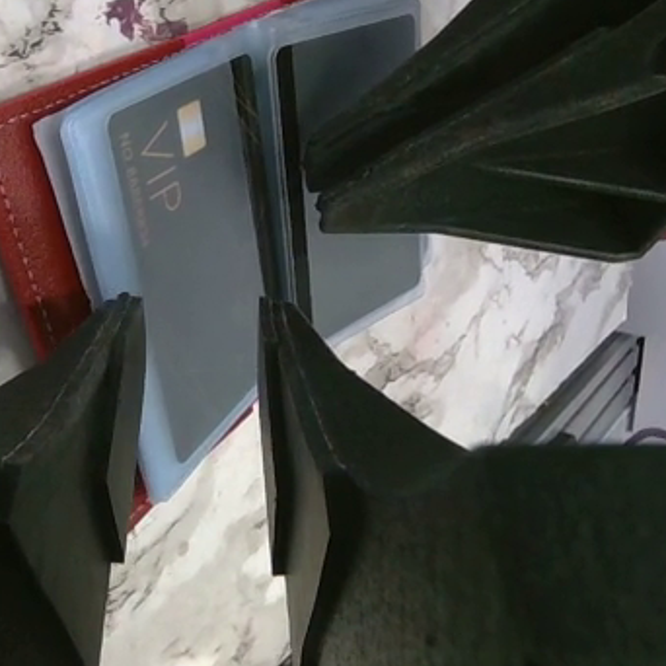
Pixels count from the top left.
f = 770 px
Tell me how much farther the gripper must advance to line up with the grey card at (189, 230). 2.7 cm
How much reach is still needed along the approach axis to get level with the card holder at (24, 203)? 1.2 cm
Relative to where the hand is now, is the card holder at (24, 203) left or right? Left
